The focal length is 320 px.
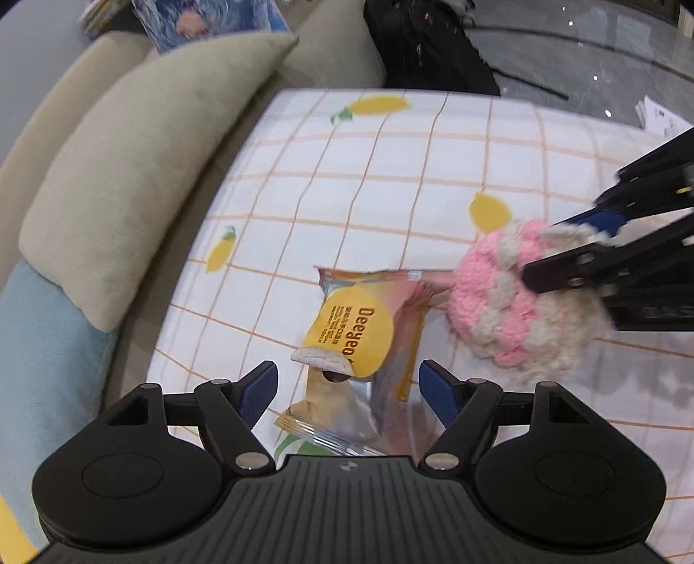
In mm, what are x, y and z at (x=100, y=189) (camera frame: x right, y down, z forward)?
(-262, -106, 255)

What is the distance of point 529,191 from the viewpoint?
20.2 centimetres

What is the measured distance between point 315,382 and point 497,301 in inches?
4.12

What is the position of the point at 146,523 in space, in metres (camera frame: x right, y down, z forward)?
(-0.034, 0.039, 0.036)

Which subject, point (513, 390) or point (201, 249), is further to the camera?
point (201, 249)

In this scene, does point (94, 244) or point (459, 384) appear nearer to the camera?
point (459, 384)

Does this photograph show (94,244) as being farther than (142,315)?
No

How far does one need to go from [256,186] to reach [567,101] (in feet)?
2.927

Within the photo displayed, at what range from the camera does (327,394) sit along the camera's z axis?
0.515 feet

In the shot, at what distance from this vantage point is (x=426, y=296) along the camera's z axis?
18.5cm

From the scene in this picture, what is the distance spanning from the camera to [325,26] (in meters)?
0.472

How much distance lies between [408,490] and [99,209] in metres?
0.351

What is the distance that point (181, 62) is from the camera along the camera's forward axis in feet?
1.022

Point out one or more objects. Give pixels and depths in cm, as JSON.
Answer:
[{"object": "white lemon-print cloth", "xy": [390, 173], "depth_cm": 24.9}]

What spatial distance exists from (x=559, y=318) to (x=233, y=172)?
0.331m

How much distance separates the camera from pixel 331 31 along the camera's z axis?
1.565 ft

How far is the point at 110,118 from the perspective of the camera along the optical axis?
31.0 cm

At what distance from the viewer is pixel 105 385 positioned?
0.285m
